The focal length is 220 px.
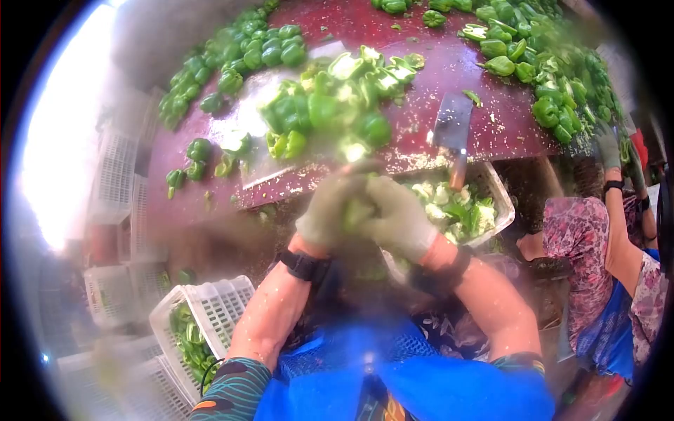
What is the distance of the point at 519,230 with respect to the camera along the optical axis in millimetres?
590

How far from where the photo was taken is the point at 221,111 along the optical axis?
1.945ft

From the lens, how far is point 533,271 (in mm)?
592

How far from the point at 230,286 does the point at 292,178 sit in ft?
1.240

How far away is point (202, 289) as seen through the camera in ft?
1.556

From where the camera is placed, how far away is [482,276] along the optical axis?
0.735 ft

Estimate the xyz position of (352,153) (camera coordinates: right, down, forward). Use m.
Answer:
(0.018, -0.157, 0.460)

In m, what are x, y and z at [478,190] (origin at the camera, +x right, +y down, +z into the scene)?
(0.370, -0.094, 0.510)

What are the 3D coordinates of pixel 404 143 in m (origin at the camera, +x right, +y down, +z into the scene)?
(0.142, -0.190, 0.468)

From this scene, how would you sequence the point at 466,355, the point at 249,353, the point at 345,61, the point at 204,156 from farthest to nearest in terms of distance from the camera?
the point at 204,156
the point at 345,61
the point at 466,355
the point at 249,353

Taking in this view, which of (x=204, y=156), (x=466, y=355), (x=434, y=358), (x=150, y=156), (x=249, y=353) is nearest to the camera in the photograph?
(x=434, y=358)

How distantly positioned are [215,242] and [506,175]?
1.319 m

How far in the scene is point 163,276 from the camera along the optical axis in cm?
93.1

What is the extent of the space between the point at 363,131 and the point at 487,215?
0.345 m

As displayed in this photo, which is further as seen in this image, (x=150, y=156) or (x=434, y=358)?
(x=150, y=156)

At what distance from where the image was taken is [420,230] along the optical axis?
0.249 metres

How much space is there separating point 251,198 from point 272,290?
0.345 m

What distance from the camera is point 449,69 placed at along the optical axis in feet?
1.423

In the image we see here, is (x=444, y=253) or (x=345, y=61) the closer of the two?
(x=444, y=253)

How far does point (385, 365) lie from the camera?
0.197 meters

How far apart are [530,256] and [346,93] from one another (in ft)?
2.537

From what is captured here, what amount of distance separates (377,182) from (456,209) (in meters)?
0.302

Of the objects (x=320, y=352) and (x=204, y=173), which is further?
(x=204, y=173)
